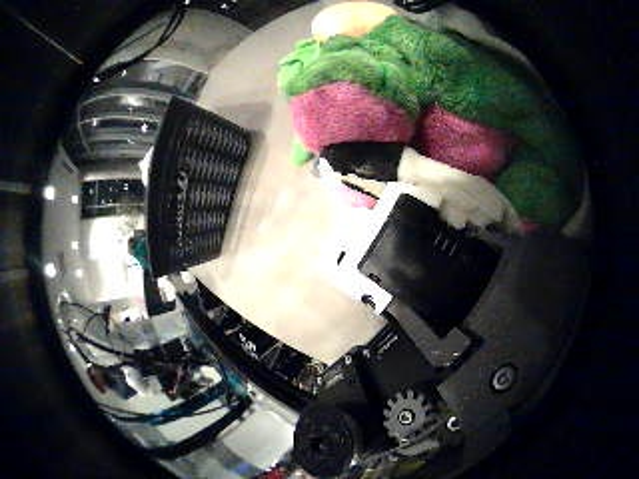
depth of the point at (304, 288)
0.174 meters
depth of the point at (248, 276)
0.229 meters
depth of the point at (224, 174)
0.196 meters
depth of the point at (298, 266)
0.176 meters
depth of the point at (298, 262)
0.175 meters
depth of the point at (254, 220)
0.209 meters
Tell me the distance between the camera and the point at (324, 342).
0.167 meters
